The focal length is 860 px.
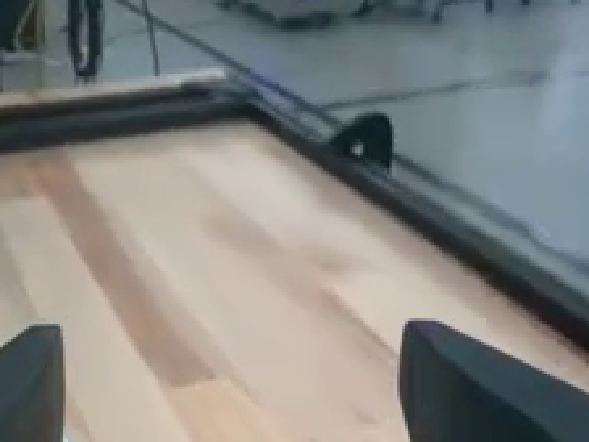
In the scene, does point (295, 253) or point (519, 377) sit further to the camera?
point (295, 253)

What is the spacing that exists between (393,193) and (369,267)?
0.098m

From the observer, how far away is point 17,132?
738 millimetres

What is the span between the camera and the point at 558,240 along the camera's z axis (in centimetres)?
261.3

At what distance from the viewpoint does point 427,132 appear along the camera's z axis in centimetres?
339.0

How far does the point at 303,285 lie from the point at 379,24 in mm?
4537

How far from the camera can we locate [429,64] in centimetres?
421.6

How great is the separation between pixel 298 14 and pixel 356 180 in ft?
14.509

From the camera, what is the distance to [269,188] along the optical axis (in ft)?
2.265

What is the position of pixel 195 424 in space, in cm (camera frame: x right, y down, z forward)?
(-5.0, 10.0, 41.6)

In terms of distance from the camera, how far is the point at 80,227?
0.606m

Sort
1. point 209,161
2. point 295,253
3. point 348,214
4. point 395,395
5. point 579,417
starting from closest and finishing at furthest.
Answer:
point 579,417 → point 395,395 → point 295,253 → point 348,214 → point 209,161

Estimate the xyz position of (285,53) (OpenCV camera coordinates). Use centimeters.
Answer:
(-6.5, -84.4, 433.4)

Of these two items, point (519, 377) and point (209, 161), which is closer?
point (519, 377)

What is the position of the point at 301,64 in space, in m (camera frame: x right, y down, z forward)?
(0.013, -0.762, 4.187)

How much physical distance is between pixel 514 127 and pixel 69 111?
2906mm

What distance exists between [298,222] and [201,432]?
25.1 centimetres

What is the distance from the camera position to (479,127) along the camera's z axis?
3479mm

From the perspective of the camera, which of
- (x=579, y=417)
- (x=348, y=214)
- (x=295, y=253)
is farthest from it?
(x=348, y=214)

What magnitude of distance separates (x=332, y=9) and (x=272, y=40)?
64.4 centimetres

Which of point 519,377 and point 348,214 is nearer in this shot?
point 519,377

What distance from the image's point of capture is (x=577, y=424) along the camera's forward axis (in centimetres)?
8.0

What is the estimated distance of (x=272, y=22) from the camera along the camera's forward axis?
494.8 centimetres
